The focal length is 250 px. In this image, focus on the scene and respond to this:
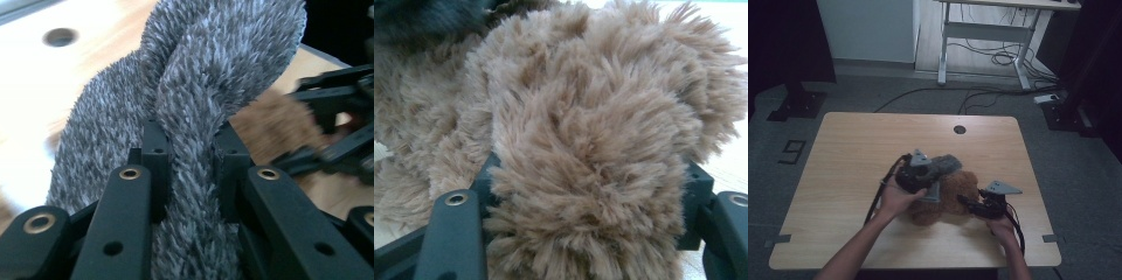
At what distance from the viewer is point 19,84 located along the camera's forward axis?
30.6cm

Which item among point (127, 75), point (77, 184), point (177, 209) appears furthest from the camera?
point (127, 75)

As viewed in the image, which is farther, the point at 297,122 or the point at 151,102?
the point at 297,122

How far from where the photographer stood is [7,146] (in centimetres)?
25.5

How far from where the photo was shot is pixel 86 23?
395 mm

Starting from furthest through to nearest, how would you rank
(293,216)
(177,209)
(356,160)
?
(356,160) > (177,209) > (293,216)

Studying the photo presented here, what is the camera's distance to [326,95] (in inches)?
8.29

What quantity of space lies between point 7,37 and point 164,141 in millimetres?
402

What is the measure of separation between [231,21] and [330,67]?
1.177 feet

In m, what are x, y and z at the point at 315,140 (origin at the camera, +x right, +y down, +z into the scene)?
(0.091, 0.000, 0.188)

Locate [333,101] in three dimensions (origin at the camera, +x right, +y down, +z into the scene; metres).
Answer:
(0.116, -0.031, 0.209)

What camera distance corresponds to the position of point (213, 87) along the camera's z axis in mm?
95

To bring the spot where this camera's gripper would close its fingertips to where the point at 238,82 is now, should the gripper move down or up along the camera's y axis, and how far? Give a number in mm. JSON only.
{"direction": "up", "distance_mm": 24}

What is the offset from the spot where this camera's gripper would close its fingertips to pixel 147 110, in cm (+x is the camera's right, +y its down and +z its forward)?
(-2.1, -1.6, 0.9)

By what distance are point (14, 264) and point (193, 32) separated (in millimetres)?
91

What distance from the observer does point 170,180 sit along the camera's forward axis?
0.086 m

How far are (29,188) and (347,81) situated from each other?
0.975ft

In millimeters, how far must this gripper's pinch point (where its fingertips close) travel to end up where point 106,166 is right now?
41

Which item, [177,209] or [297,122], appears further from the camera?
[297,122]

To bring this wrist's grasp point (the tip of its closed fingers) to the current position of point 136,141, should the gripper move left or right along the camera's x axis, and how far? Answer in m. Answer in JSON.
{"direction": "left", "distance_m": 0.025}

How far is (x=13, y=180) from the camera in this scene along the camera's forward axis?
23.5cm

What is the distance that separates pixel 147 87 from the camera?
0.119 m

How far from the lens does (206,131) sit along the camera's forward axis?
9.2 cm

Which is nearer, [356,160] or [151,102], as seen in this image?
[151,102]

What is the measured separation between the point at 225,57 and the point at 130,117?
54 millimetres

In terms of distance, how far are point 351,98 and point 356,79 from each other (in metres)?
0.019

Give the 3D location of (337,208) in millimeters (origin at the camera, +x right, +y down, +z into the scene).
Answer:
(148, 68, 262)
